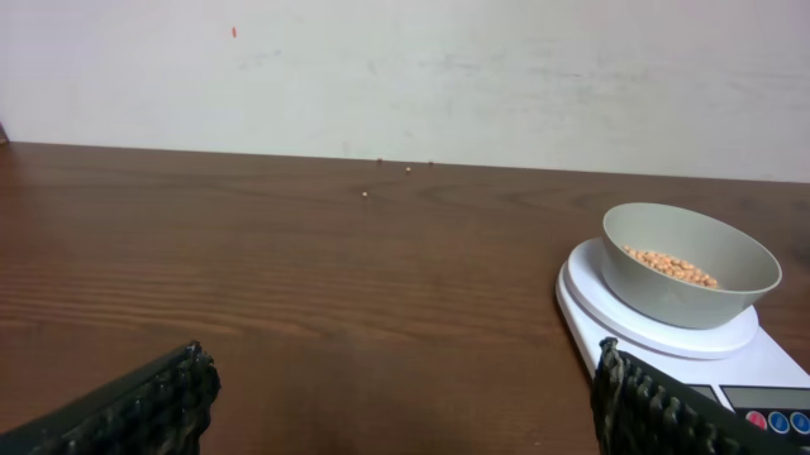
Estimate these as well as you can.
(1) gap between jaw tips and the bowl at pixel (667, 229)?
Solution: 345 millimetres
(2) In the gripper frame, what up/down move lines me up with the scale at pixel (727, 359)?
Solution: 141 millimetres down
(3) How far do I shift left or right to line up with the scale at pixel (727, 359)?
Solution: 229 millimetres to the right
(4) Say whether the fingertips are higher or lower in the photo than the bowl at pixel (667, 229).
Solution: lower
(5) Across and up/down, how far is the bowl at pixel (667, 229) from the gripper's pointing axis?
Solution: 225 millimetres to the right and 85 millimetres down
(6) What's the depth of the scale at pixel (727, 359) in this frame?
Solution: 291 millimetres
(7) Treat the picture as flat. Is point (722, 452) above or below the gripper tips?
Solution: below
